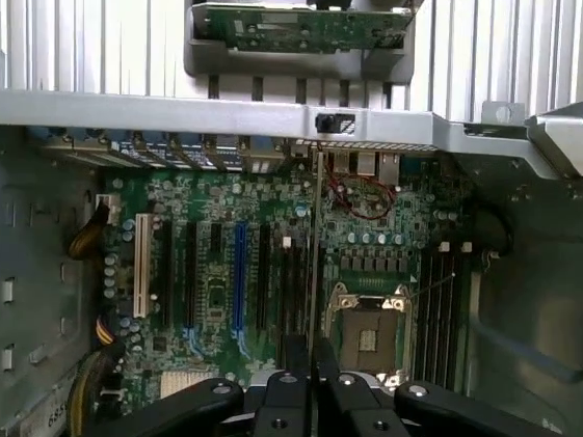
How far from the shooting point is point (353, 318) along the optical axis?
361mm

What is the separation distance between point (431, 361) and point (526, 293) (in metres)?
0.111

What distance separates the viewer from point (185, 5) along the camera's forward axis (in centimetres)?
36.0

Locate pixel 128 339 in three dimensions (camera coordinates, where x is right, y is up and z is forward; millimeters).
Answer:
(-142, -106, 345)

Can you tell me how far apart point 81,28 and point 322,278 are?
0.998 feet

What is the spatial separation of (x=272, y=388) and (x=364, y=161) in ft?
0.831

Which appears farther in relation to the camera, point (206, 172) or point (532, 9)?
point (532, 9)

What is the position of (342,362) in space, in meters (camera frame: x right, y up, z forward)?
(0.045, -0.128, 0.360)

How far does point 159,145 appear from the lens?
24.1 cm

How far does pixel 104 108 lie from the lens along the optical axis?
0.194 metres

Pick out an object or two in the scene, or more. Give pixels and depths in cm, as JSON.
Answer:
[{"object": "socket", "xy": [369, 336], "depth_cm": 36.3}, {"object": "ram", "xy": [299, 290], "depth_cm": 35.4}]

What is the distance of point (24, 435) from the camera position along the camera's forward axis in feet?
0.789

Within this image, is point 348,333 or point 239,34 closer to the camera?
point 239,34

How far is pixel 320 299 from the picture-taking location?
0.357m

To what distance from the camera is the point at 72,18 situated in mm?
352

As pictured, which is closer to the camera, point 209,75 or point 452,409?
point 452,409

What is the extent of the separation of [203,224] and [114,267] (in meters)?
0.083

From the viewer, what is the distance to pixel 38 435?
0.847 feet
